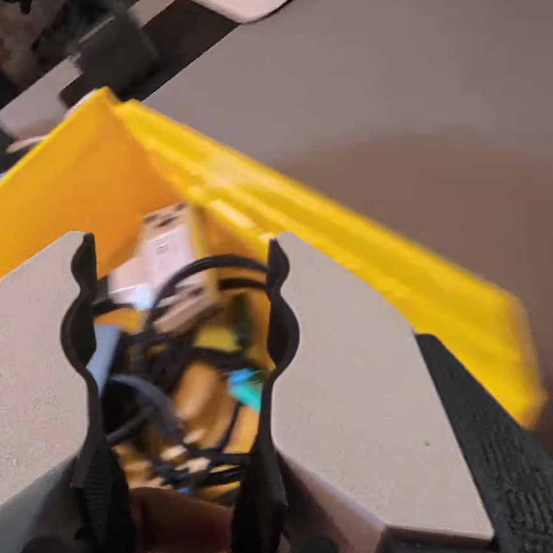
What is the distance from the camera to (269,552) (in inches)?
6.96

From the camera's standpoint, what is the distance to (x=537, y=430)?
24.8 centimetres

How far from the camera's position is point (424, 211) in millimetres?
326

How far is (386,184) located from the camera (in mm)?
345

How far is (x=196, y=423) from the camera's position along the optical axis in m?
0.289

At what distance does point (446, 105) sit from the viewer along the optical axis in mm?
365

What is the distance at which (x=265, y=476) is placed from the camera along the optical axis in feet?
0.249
